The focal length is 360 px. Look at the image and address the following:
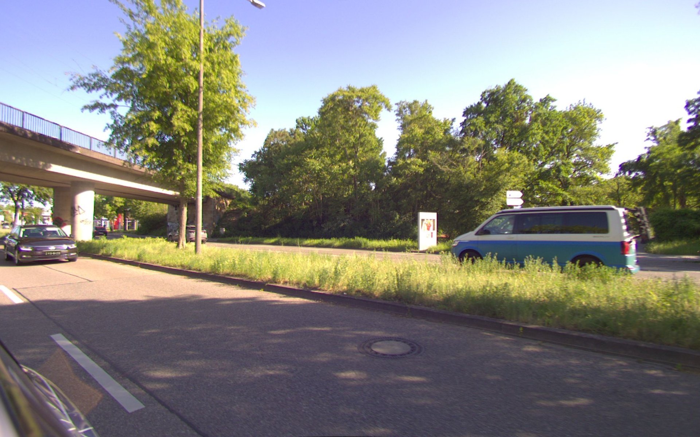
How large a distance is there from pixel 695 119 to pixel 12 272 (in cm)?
4303

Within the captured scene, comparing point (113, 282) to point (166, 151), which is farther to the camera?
point (166, 151)

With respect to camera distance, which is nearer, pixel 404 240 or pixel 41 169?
pixel 41 169

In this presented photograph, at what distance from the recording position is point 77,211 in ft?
84.4

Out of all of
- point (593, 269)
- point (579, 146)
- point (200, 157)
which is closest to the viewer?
point (593, 269)

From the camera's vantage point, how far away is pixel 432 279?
8.14 meters

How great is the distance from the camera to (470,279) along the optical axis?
859cm

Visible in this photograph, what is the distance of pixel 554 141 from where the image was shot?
31541 millimetres

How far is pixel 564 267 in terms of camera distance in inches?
371

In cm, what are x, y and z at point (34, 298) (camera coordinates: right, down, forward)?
(-655, 166, 767)

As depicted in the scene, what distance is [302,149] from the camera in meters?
39.5

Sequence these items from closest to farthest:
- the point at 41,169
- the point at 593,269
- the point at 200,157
1. the point at 593,269
2. the point at 200,157
3. the point at 41,169

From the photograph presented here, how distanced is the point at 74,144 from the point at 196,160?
33.1ft

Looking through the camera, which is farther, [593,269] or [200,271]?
[200,271]

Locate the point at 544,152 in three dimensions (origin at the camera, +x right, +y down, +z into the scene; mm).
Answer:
(16839, -5292, 30648)

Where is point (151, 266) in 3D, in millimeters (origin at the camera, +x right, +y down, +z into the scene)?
(-6667, 1660, 12574)

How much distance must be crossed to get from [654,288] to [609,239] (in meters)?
2.09

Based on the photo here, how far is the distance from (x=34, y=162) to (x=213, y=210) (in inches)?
1030

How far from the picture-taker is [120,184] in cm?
2801

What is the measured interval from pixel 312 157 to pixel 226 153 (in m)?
19.7

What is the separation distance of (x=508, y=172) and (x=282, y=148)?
93.4 ft

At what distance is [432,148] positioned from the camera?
108ft

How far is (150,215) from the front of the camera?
190 ft
